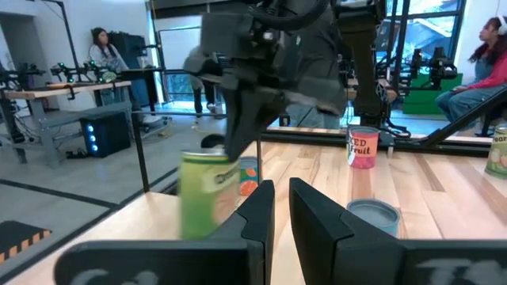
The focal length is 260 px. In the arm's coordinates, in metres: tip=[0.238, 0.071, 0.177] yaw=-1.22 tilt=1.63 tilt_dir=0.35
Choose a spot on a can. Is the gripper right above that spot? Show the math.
Can: at (208, 183)
Where the gripper would land: below the picture
Error right in the picture ≈ -0.060 m
Error up in the picture ≈ 0.138 m
Picture right, in the arm's axes = (cos(yaw), sin(yaw)) = (cos(-1.22), sin(-1.22)) = (0.344, -0.939)
Picture up, in the arm's axes = (-sin(yaw), cos(yaw)) = (0.939, 0.344)
Move = error right · picture right + error up · picture up = -0.060 · (0.344, -0.939) + 0.138 · (0.939, 0.344) = (0.109, 0.104) m
Goal = tip + move = (0.238, 0.071) + (0.109, 0.104) = (0.347, 0.175) m
Distance to move = √(0.109² + 0.104²) = 0.151 m
Lined up (within 0.02 m)? 0.151 ≥ 0.02, so no
